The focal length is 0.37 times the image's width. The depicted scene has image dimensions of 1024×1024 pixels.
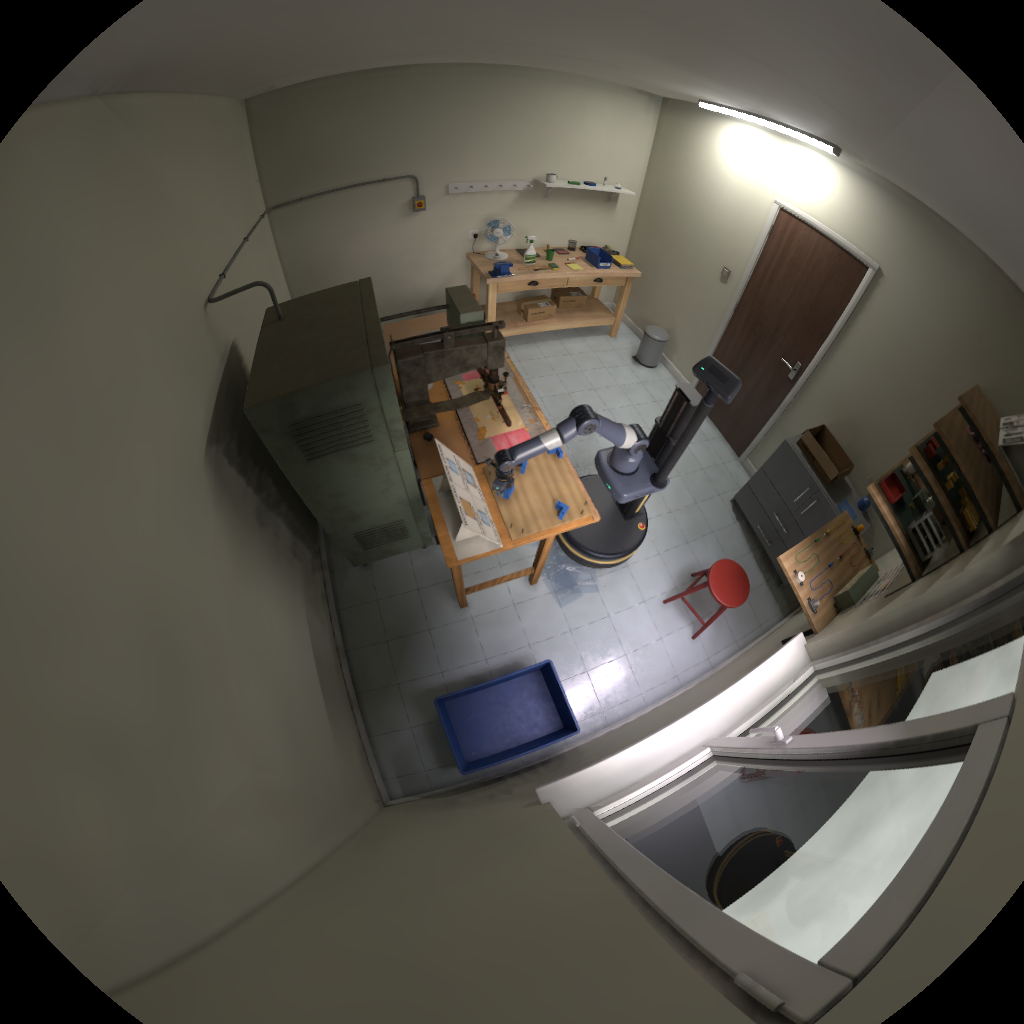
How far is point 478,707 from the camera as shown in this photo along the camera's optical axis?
6.163 ft

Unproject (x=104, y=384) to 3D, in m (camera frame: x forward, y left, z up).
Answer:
(0.482, 0.957, 0.299)

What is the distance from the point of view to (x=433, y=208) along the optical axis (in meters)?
2.371

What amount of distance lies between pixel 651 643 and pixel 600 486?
3.372 ft

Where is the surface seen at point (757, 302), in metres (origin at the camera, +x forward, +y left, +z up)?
(2.144, -1.851, 1.580)

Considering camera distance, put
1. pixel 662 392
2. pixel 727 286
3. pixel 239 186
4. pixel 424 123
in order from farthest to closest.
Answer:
pixel 662 392, pixel 727 286, pixel 424 123, pixel 239 186

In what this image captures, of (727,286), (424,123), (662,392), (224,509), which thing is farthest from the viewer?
(662,392)

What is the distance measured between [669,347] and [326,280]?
3.245 meters

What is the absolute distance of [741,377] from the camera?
259.3 centimetres

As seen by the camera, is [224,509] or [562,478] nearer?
[224,509]

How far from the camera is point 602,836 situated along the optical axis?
68.3cm

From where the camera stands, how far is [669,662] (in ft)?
6.736

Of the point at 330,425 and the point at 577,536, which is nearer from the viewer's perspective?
the point at 330,425

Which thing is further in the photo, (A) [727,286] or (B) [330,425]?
(A) [727,286]

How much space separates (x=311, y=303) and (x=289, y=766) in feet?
5.848

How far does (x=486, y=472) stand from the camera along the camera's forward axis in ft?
5.605

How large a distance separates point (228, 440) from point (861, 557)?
3120mm

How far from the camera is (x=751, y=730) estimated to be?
806 millimetres

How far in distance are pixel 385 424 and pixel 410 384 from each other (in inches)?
14.19

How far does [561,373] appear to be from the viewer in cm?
324.0

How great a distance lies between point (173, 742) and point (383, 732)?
1.477 metres

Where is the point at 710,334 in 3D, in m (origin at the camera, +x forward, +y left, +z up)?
(2.736, -1.718, 1.536)

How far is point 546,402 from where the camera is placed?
9.955ft
